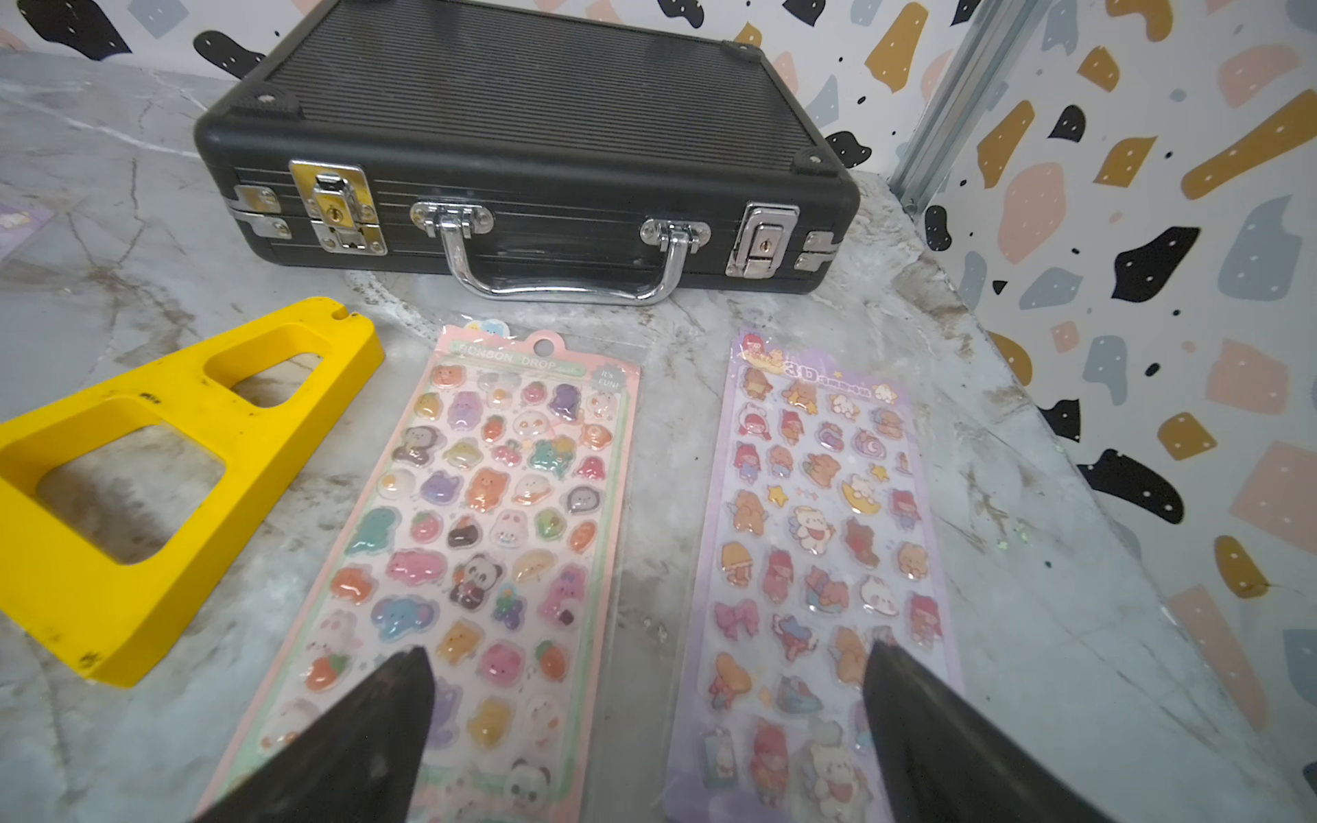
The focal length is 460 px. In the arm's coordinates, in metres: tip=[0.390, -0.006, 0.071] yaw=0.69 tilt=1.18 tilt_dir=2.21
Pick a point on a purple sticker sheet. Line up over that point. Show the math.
Purple sticker sheet: at (820, 570)
Where the gripper would land: (623, 723)
Gap right in the picture ≈ 0.073 m
Gap up in the picture ≈ 0.050 m
Picture right, in the arm's axes = (cos(yaw), sin(yaw)) = (cos(0.69), sin(0.69)) = (0.771, 0.637)
Picture up, in the arm's axes = (-sin(yaw), cos(yaw)) = (-0.637, 0.771)
Move = gap right × picture right + gap up × picture up = 0.073 × (0.771, 0.637) + 0.050 × (-0.637, 0.771) = (0.024, 0.085) m
Goal = tip + move = (0.390, -0.006) + (0.024, 0.085) = (0.414, 0.079) m
Distance to move = √(0.024² + 0.085²) = 0.088 m
Lined up before moving (within 0.02 m)? 0.088 ≥ 0.02, so no
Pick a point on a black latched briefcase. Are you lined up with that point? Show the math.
Black latched briefcase: at (537, 156)
Where the gripper would land: (623, 723)
Gap right in the picture ≈ -0.055 m
Gap up in the picture ≈ 0.188 m
Picture right, in the arm's axes = (cos(yaw), sin(yaw)) = (cos(0.69), sin(0.69)) = (0.771, 0.637)
Picture up, in the arm's axes = (-sin(yaw), cos(yaw)) = (-0.637, 0.771)
Move = gap right × picture right + gap up × picture up = -0.055 × (0.771, 0.637) + 0.188 × (-0.637, 0.771) = (-0.162, 0.110) m
Goal = tip + move = (0.390, -0.006) + (-0.162, 0.110) = (0.228, 0.104) m
Distance to move = √((-0.162)² + 0.110²) = 0.196 m
Lined up (within 0.02 m)? 0.196 ≥ 0.02, so no
